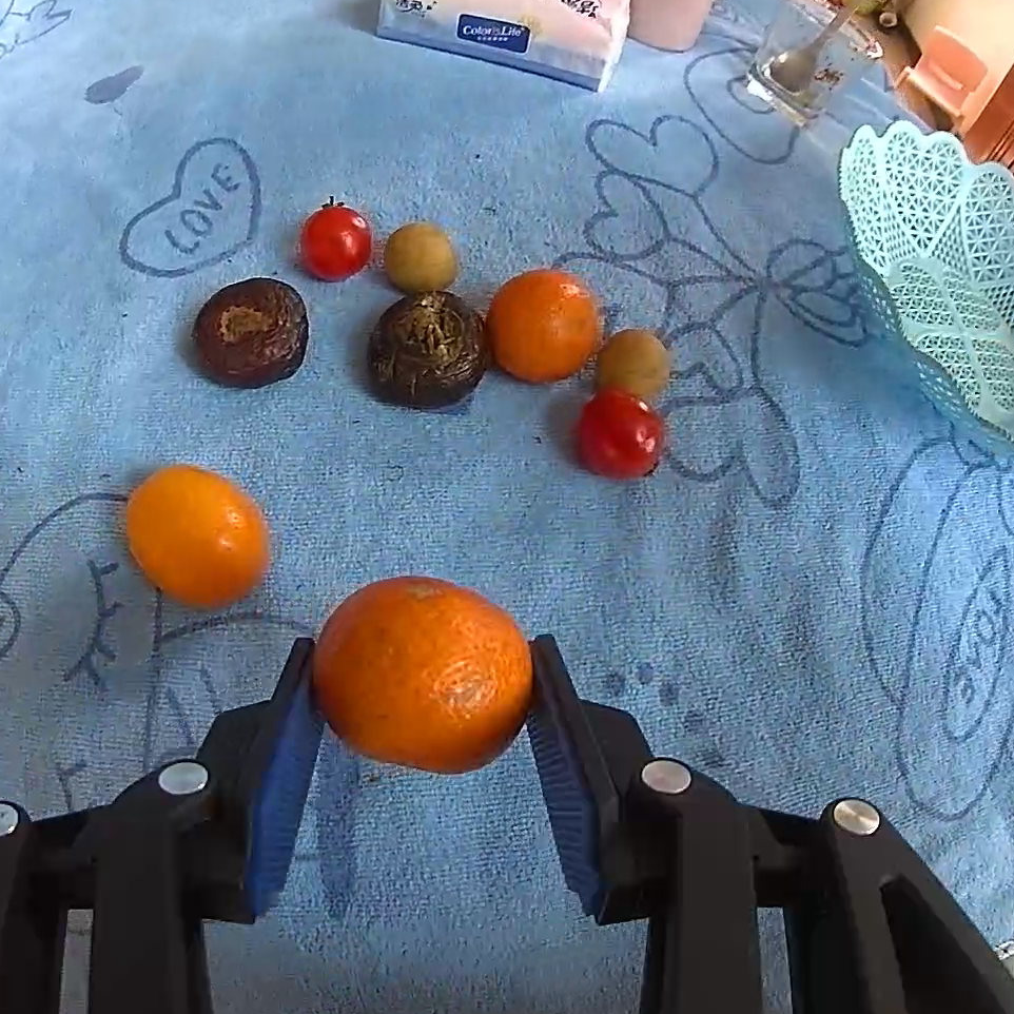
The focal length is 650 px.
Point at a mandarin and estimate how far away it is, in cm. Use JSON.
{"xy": [418, 654], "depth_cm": 9.5}
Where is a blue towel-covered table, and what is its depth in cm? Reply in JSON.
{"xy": [7, 383], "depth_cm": 20.3}
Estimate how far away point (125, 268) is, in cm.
22.2
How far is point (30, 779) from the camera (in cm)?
15.5
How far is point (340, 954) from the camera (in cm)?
14.6
